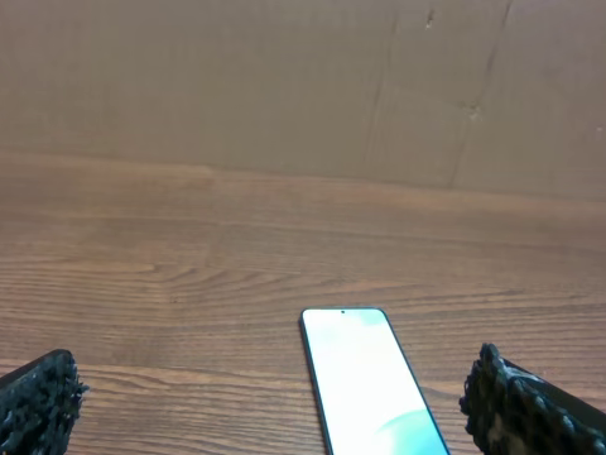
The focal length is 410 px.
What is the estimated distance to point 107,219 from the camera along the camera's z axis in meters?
0.450

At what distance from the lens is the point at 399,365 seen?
0.316 meters

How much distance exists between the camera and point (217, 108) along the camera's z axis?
21.65 inches

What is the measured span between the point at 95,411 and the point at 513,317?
0.360 metres

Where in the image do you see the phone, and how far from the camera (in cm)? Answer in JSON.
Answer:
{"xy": [362, 392], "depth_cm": 29.1}

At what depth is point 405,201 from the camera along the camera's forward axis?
585mm

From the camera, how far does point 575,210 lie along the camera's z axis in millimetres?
628

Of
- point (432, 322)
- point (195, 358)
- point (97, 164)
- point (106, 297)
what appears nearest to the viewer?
point (195, 358)

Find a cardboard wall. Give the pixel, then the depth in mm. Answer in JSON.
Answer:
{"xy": [256, 89], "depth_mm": 543}

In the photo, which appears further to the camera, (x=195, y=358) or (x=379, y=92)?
(x=379, y=92)

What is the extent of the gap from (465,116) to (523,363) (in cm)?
36.7

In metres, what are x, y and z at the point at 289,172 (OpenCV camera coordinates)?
(-0.020, -0.081, 0.607)

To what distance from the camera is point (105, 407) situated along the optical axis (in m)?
0.257

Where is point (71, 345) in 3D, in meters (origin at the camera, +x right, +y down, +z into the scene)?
(-0.172, 0.088, 0.294)

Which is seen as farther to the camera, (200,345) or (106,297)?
(106,297)

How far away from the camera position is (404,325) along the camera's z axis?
1.200ft

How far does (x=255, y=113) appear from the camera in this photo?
558 millimetres

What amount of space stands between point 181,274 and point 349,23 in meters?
0.370

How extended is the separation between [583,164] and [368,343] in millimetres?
527
